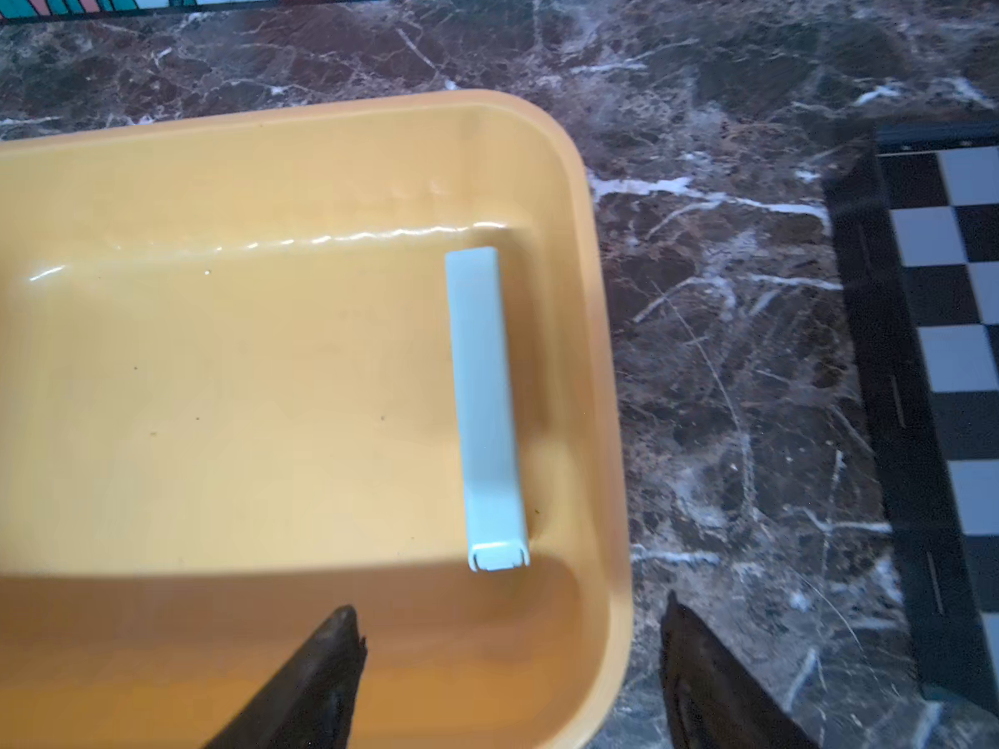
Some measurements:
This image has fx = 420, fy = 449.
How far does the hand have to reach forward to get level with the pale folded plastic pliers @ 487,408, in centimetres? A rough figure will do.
Close to 11cm.
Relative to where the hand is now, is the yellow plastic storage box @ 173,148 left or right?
Left, I think.
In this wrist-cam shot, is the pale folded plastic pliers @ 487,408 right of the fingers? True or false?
False
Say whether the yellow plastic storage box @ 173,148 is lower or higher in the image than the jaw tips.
The yellow plastic storage box @ 173,148 is higher in the image.
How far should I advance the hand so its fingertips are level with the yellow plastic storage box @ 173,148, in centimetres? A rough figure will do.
Around 16cm to go.
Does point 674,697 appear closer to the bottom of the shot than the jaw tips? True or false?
True.
